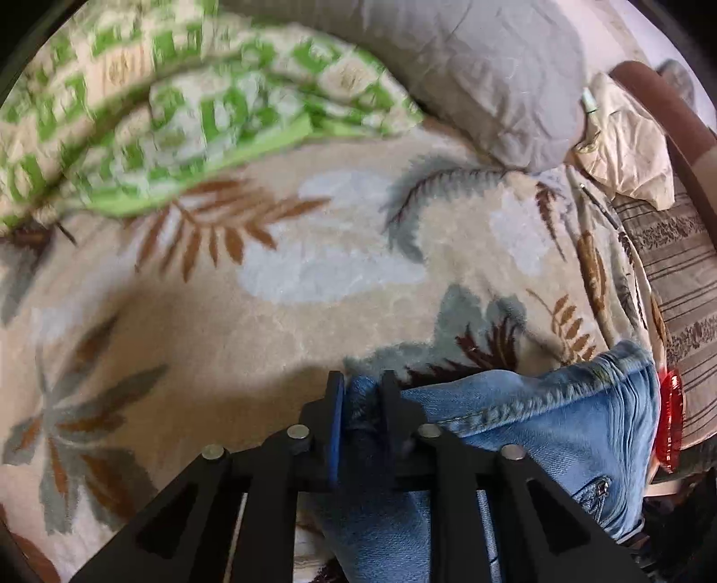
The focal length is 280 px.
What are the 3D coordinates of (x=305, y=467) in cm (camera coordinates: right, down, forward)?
(-1.4, 4.4, 6.6)

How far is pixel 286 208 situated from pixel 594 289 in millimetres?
362

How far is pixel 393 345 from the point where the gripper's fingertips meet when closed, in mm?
35

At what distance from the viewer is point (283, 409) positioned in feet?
0.412

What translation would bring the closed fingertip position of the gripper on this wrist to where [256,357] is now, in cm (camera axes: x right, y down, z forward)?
(-5.1, -1.0, 0.1)

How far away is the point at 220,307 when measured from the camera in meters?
0.134

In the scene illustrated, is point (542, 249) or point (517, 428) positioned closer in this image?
point (517, 428)

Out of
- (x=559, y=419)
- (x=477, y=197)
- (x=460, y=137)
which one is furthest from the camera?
(x=460, y=137)

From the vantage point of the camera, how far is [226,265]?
0.470ft

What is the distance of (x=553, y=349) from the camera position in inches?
7.75

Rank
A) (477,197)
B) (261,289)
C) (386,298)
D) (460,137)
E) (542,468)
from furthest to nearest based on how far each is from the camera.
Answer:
1. (460,137)
2. (477,197)
3. (386,298)
4. (261,289)
5. (542,468)

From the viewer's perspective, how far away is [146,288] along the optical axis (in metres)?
0.122

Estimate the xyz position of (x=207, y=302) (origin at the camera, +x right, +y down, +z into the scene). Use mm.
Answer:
(-81, -3, 133)

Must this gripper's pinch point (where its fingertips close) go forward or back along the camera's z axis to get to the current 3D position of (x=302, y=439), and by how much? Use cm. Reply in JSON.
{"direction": "back", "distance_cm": 5.7}

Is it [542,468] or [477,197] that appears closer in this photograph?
[542,468]

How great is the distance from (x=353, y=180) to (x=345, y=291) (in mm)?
98

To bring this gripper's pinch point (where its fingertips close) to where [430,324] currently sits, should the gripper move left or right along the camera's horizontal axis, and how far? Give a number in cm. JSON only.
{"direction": "right", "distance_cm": 4.6}

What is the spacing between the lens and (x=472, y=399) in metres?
0.109

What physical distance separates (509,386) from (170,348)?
0.552 ft

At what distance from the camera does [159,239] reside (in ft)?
0.434

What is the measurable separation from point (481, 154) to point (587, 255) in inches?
7.89

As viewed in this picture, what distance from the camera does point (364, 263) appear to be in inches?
6.75

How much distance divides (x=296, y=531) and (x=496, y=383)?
0.400 ft

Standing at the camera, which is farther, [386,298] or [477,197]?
[477,197]

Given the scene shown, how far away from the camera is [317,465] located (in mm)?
66

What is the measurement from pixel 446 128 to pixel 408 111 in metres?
0.068

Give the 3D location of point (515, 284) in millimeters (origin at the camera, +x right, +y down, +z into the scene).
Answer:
(135, -20, 208)
